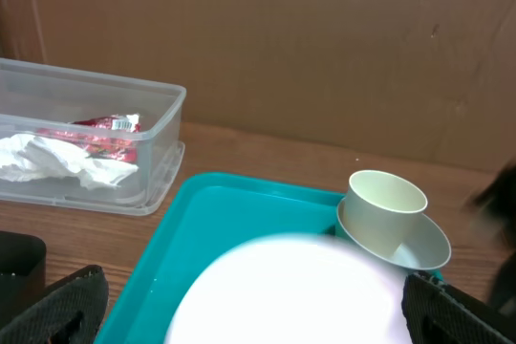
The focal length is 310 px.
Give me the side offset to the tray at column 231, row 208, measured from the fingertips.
left: 3.2 centimeters
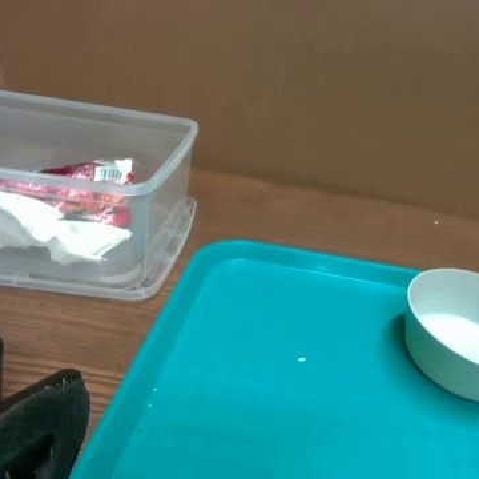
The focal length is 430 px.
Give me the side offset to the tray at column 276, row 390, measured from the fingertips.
left: 1.4 centimeters
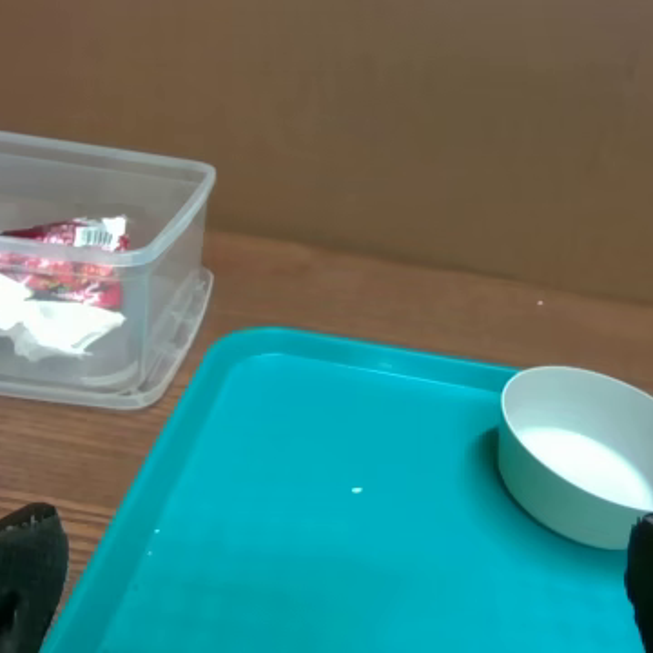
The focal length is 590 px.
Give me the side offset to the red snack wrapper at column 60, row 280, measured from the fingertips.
left: 15.8 centimeters
